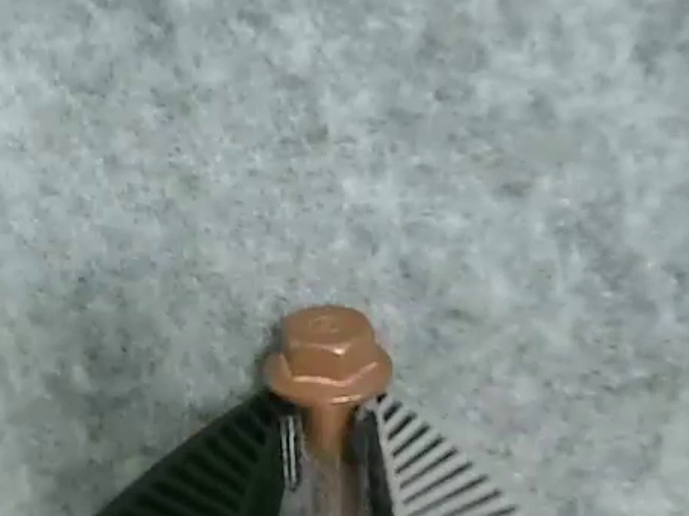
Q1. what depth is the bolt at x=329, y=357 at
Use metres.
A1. 0.10 m.

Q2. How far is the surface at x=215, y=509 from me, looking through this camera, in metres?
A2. 0.09 m.

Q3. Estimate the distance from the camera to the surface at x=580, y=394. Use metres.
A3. 0.11 m.

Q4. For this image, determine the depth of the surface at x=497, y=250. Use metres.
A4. 0.11 m.

